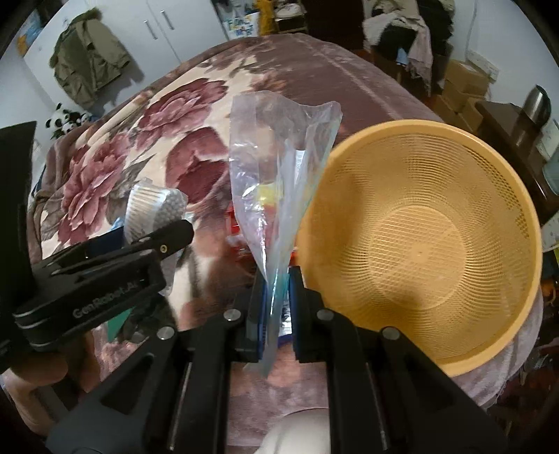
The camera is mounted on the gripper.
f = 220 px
Query: Compute the depth of point column 317, row 376 in camera coordinates. In centimetres, please. Digits only.
Result: 21.5
Query: Estimate how far from the lens point column 413, row 322 is. In centimetres, please. Digits only.
Result: 19.8
Query: Give me the range from the camera to point column 362, row 135. In centimetres, please. Digits only.
Result: 22.9
Query: Along the viewing direction, how far away is point column 302, row 350 (centimetres)? Digits only.
Result: 6.6
